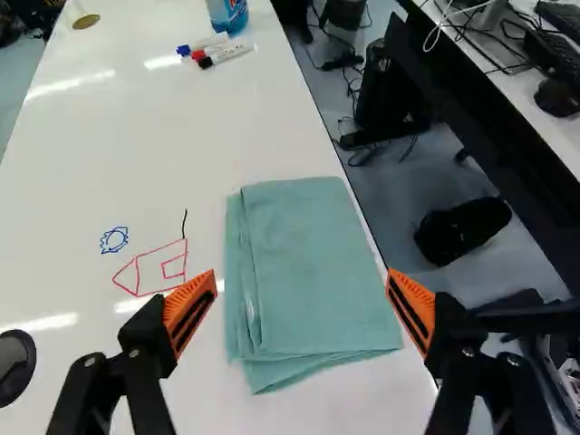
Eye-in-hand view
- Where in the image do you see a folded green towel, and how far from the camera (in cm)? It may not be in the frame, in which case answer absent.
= 304,236, 29 cm
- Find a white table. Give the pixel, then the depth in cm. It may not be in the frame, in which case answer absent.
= 136,118, 41 cm
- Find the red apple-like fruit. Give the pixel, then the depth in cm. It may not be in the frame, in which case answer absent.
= absent
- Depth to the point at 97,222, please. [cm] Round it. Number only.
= 32
